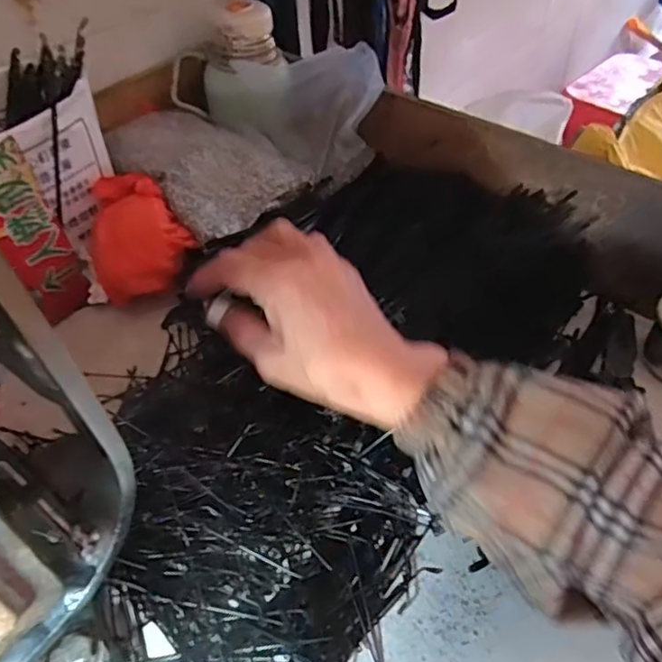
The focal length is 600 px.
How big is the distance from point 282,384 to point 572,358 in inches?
10.07

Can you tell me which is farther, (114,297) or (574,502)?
(114,297)

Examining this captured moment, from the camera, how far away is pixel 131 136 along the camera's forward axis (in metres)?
0.538

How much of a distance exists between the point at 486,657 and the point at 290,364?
19.6 cm

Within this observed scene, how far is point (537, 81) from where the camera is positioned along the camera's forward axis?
4.876 ft

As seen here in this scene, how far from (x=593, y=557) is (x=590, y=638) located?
0.087m

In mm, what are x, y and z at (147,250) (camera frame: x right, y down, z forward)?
(-149, -65, 494)

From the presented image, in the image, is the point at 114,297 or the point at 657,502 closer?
the point at 657,502

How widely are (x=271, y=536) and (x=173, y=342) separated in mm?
204

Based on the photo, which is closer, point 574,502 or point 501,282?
point 574,502

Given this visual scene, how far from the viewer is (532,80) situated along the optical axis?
1.480 m

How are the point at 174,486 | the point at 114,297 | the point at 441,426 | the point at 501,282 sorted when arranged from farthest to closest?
1. the point at 114,297
2. the point at 501,282
3. the point at 174,486
4. the point at 441,426

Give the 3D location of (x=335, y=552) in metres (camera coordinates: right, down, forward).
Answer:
(0.003, 0.132, 0.358)

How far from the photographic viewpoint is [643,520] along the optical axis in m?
0.259

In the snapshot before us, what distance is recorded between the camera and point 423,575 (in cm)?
36.2

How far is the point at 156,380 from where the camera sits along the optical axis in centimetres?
46.9

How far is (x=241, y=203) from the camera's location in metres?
0.532

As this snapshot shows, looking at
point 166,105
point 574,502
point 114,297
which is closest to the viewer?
point 574,502

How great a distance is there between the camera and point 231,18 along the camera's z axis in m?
0.557

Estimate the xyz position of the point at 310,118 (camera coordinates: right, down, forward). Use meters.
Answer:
(-0.020, -0.206, 0.590)

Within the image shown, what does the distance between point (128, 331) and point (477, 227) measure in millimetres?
296

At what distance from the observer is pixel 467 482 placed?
0.900 feet

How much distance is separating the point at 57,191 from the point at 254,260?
0.803ft
